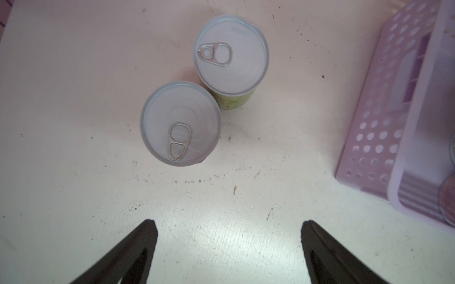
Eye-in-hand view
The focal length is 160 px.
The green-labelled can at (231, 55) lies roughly 14.1cm from the fingertips.
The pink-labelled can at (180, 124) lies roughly 9.5cm from the fingertips.
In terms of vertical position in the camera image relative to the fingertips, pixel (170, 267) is further down.
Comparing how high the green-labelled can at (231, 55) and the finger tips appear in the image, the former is higher.
